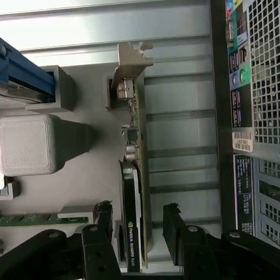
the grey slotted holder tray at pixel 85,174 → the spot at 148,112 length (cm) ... 9.6
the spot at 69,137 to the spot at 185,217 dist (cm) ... 17.2
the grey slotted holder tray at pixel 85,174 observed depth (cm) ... 24.7
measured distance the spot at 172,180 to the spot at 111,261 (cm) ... 18.3
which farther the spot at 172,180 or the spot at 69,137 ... spot at 172,180
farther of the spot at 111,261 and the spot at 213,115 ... spot at 213,115
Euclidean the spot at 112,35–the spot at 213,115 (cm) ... 13.8
